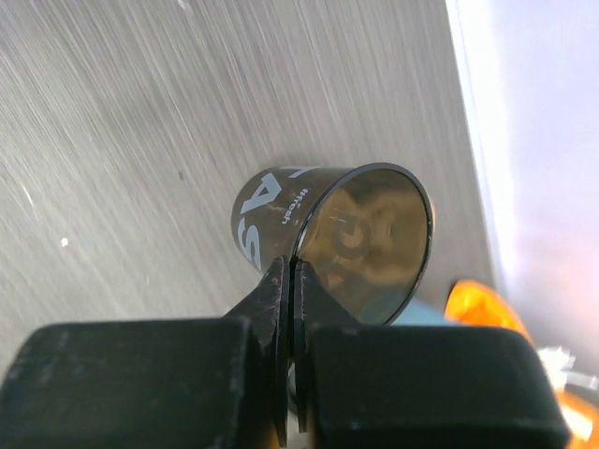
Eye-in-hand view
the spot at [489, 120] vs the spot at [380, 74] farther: spot at [489, 120]
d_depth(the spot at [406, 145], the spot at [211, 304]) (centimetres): 8.1
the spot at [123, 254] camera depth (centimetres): 34.9
